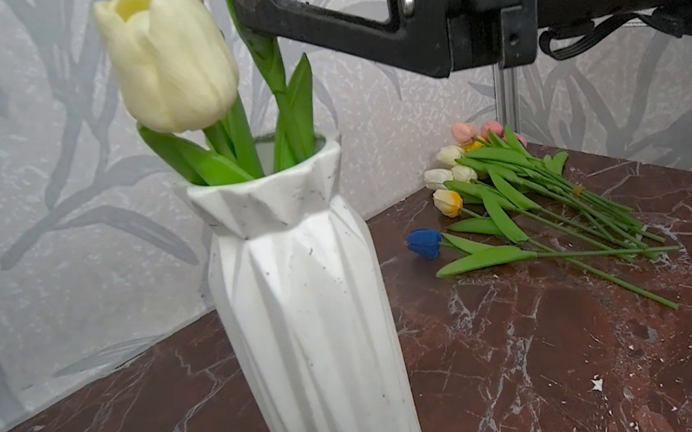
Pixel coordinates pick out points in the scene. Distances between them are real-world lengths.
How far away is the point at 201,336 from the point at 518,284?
0.354m

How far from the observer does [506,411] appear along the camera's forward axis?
1.079 feet

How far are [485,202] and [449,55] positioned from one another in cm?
43.2

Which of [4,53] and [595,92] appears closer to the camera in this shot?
[4,53]

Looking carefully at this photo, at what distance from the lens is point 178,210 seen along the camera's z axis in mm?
567

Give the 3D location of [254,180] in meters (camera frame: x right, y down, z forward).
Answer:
(-0.033, -0.012, 0.177)

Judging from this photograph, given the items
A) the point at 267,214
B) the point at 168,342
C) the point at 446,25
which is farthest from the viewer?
the point at 168,342

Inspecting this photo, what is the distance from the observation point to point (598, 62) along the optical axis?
65.8 cm

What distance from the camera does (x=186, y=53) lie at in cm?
14.3

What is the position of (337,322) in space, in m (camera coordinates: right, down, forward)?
(-0.002, 0.045, 0.202)

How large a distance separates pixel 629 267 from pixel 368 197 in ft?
1.315

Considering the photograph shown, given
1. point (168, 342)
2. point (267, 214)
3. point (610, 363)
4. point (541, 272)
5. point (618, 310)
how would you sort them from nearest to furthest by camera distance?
1. point (267, 214)
2. point (610, 363)
3. point (618, 310)
4. point (541, 272)
5. point (168, 342)

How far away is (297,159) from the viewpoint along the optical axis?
0.674ft

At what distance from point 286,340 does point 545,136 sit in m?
0.745

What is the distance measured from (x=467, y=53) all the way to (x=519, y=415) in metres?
0.277

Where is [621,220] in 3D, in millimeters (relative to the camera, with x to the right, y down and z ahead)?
(334, 5, 478)

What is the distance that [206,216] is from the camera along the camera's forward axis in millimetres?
190

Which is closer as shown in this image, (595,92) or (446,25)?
(446,25)

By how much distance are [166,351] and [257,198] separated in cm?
40.2

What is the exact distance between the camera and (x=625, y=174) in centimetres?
58.5

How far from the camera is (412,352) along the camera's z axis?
412mm

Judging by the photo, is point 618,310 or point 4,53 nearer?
point 618,310

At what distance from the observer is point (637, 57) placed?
0.605 m
